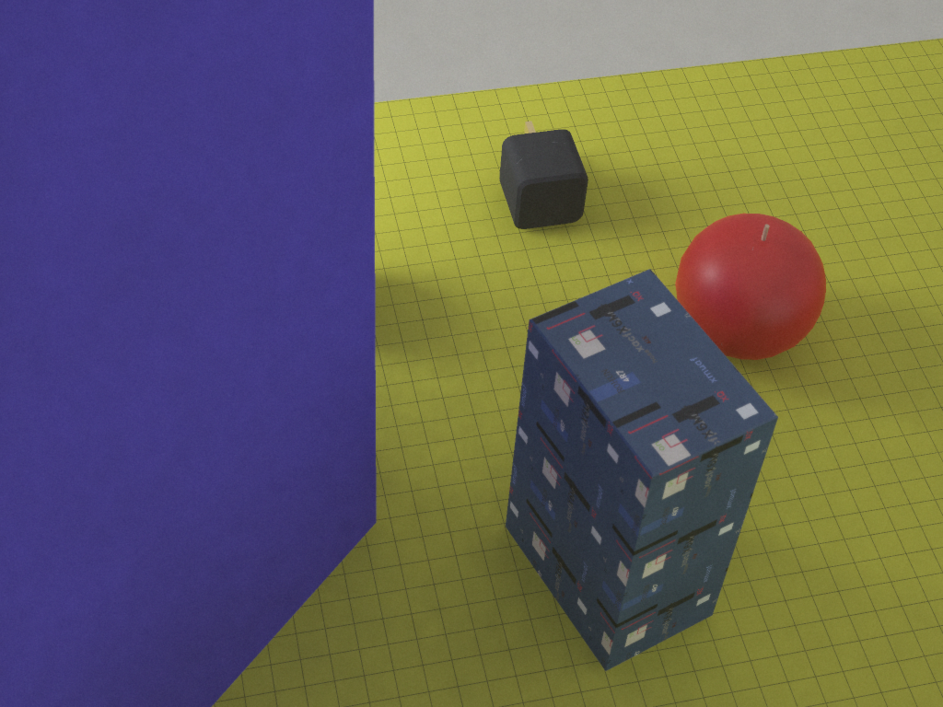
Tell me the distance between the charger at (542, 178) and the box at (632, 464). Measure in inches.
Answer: roughly 12.0 inches
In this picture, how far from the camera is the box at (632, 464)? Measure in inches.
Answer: roughly 24.3 inches
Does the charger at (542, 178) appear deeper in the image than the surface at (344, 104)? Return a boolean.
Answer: true
